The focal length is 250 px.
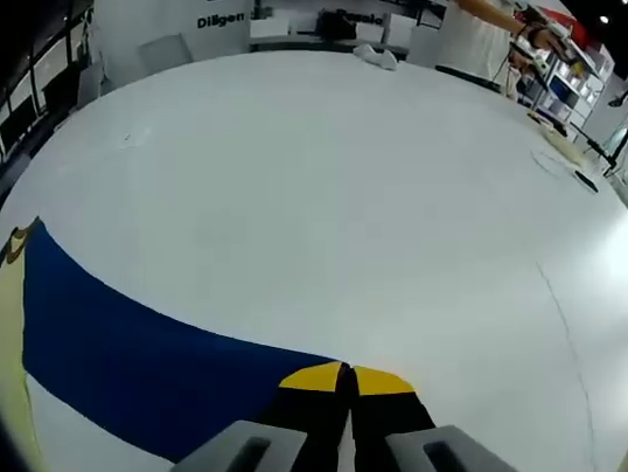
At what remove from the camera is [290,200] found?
195mm

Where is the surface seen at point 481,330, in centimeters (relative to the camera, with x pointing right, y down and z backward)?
(11.1, 6.2, -12.9)

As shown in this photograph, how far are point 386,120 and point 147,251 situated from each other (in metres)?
0.320

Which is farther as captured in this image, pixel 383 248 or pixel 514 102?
pixel 514 102

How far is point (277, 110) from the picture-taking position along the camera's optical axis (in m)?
0.308

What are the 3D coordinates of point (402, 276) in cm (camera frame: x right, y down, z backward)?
(5.8, 2.7, -15.5)

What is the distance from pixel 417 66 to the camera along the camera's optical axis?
69.9 cm

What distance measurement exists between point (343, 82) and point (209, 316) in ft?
1.517

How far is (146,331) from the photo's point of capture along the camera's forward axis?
0.395ft

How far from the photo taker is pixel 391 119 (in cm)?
31.0

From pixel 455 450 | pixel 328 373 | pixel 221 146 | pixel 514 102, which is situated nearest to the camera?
pixel 455 450

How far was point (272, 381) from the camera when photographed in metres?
0.111

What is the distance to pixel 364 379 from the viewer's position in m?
0.084

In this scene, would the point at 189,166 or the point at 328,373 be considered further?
the point at 189,166

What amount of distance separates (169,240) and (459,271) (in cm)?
22.0

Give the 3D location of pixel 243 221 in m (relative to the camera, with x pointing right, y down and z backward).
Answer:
(-0.053, -0.011, -0.180)

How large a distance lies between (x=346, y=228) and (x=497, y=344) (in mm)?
140

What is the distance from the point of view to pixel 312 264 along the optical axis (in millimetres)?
159

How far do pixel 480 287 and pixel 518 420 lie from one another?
106 millimetres

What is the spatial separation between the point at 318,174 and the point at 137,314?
18.5cm

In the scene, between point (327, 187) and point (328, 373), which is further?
point (327, 187)

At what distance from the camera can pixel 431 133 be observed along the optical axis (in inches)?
11.72

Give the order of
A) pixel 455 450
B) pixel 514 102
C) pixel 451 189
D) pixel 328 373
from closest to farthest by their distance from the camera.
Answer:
pixel 455 450 < pixel 328 373 < pixel 451 189 < pixel 514 102
